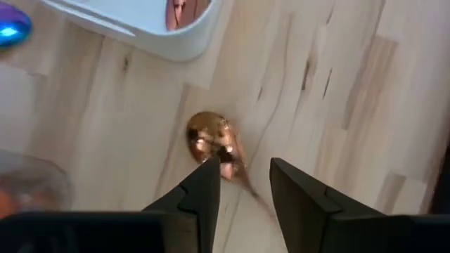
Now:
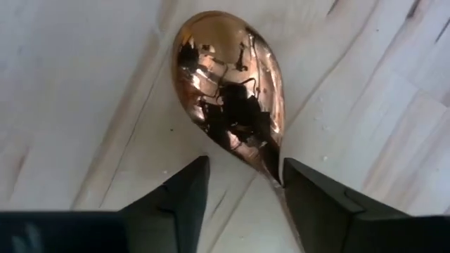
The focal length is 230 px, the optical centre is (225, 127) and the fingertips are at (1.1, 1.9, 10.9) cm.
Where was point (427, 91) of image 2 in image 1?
[329, 123]
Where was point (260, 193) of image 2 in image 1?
[248, 203]
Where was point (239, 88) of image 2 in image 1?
[222, 146]
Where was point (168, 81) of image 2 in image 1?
[184, 147]
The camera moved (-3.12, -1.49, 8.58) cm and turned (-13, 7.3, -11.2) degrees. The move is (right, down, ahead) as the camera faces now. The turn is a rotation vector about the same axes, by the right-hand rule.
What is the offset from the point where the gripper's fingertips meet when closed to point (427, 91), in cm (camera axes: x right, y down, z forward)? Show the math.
Same point in image 1: (329, 123)
Lens distortion: small
Corrected for the turn = (329, 123) rotated by (13, -7.3, 11.2) degrees = (301, 89)
Parallax in x = 301 - 427 = -126 px
Pixels from centre = 301 - 225 = 76 px
Depth = (focal length * move right - pixels from centre * move ahead) / parallax = (230 * (-3.12) - 76 * 8.58) / (-126) = (-717.6 - 652.08) / (-126) = -1369.68 / (-126) = 10.9 cm
Right of the camera ≈ 9.7 cm
Down from the camera ≈ -1.8 cm
From the fingertips = (right, down, depth) - fingertips = (9.7, -1.8, 10.9) - (1.1, 1.9, 10.9) = (8.6, -3.7, 0.0) cm
Between the fingers? no
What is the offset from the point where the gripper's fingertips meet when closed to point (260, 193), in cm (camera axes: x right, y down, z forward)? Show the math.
Same point in image 1: (248, 203)
Lens distortion: small
Corrected for the turn = (248, 203) rotated by (13, -7.3, 11.2) degrees = (209, 149)
Parallax in x = 209 - 260 = -51 px
Pixels from centre = 209 - 225 = -16 px
Depth = (focal length * move right - pixels from centre * move ahead) / parallax = (230 * (-3.12) - (-16) * 8.58) / (-51) = (-717.6 - (-137.28)) / (-51) = -580.32 / (-51) = 11.4 cm
Right of the camera = (x - centre x) * depth / focal length = (260 - 225) * 11.4 / 230 = 1.7 cm
Down from the camera = (y - centre y) * depth / focal length = (193 - 127) * 11.4 / 230 = 3.3 cm
From the fingertips = (right, down, depth) - fingertips = (1.7, 3.3, 11.4) - (1.1, 1.9, 10.9) = (0.6, 1.4, 0.5) cm
Between the fingers? maybe
